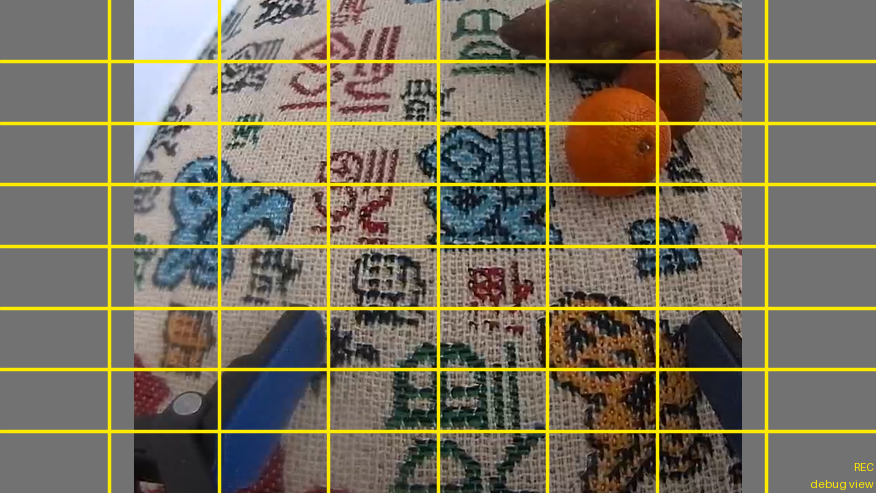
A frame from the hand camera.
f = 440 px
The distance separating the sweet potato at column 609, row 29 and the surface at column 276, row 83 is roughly 144 mm.
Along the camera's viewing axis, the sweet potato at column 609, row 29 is 134 mm out.
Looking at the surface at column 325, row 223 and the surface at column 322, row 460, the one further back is the surface at column 325, row 223.
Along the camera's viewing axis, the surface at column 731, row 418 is 75 mm out.
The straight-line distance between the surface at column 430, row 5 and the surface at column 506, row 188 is 123 mm.
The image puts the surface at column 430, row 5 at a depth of 199 mm.
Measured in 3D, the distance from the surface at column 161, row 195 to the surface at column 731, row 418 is 204 mm.
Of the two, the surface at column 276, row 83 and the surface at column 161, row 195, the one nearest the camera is the surface at column 161, row 195.
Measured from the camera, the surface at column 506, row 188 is 138 mm away.
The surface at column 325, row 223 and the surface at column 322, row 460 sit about 73 mm from each other.
